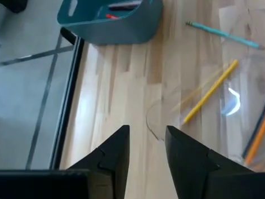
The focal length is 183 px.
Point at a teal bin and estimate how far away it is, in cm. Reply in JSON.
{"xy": [110, 25], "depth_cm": 43.2}
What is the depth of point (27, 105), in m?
2.17
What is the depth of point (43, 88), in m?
2.15
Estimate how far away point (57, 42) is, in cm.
233.8
